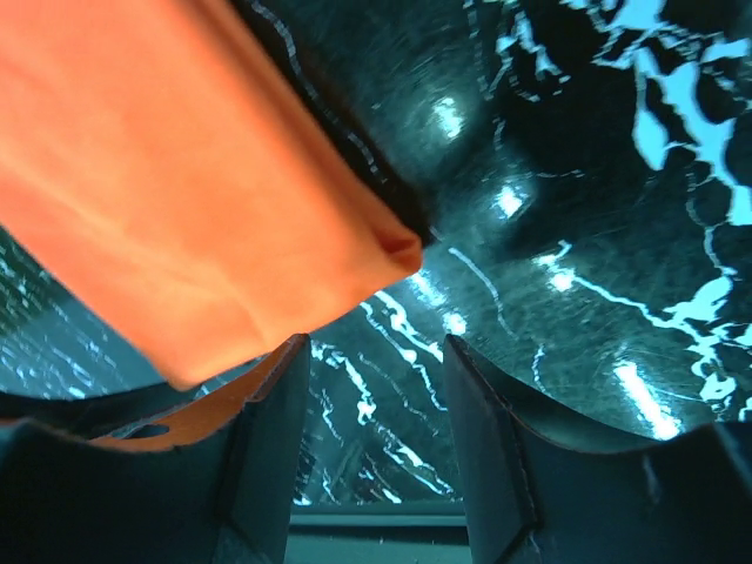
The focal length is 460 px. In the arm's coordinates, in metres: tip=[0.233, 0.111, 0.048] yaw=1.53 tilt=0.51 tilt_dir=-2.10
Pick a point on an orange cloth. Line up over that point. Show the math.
Orange cloth: pixel (173, 182)
Going straight down, the gripper lands at: (422, 281)
Error right in the picture ≈ -0.095 m
Error up in the picture ≈ 0.032 m
Picture right, in the arm's axes = (cos(yaw), sin(yaw)) = (cos(1.53), sin(1.53)) = (0.041, 0.999)
Picture up, in the arm's axes = (-sin(yaw), cos(yaw)) = (-0.999, 0.041)
Move = error right × picture right + error up × picture up = -0.095 × (0.041, 0.999) + 0.032 × (-0.999, 0.041) = (-0.036, -0.094) m
Target = tip + move = (0.233, 0.111) + (-0.036, -0.094) = (0.197, 0.017) m
Length of the move = √((-0.036)² + (-0.094)²) = 0.101 m
Already lined up (within 0.02 m)? 0.101 ≥ 0.02, so no
